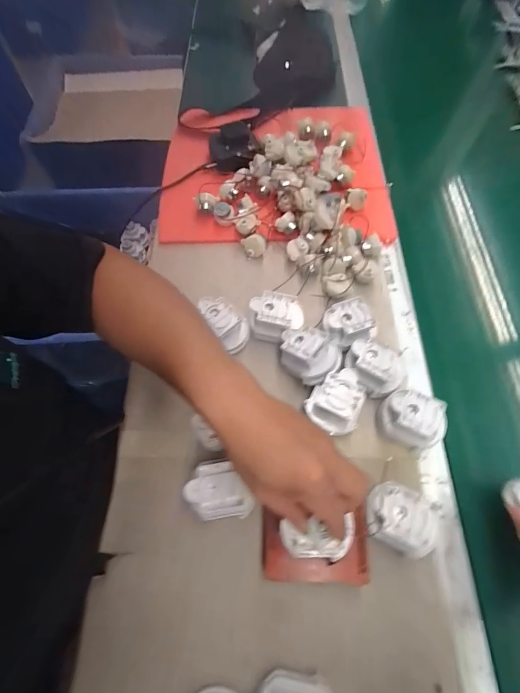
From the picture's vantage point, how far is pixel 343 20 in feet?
2.693

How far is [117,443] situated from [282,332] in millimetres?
240

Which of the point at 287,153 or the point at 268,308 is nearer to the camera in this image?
the point at 268,308

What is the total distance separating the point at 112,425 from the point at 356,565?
309 millimetres

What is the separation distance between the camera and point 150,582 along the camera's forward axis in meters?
0.343

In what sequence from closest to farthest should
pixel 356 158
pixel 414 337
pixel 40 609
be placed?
pixel 40 609
pixel 414 337
pixel 356 158

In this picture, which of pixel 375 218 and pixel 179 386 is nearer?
pixel 179 386

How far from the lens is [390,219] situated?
57.2cm

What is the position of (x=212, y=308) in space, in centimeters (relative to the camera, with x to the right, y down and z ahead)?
(-6.0, -4.8, 42.7)

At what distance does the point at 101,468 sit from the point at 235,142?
0.526 metres

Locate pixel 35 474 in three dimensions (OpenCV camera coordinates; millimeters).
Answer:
(-251, 144, 378)

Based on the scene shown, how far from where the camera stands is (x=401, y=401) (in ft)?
1.225

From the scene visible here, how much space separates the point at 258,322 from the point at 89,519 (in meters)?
0.295

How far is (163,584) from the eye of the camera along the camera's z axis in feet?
1.130

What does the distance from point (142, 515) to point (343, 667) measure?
0.800ft

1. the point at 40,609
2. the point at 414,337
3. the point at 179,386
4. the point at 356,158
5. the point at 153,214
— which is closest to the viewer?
the point at 179,386

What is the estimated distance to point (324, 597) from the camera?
34.6 cm

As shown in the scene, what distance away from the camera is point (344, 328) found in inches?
16.37

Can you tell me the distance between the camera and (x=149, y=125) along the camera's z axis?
44.35 inches

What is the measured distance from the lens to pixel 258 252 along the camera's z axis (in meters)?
0.504

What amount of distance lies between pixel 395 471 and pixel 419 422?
67 mm

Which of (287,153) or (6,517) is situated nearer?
(6,517)

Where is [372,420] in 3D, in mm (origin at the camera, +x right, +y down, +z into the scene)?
(136, 88, 405)
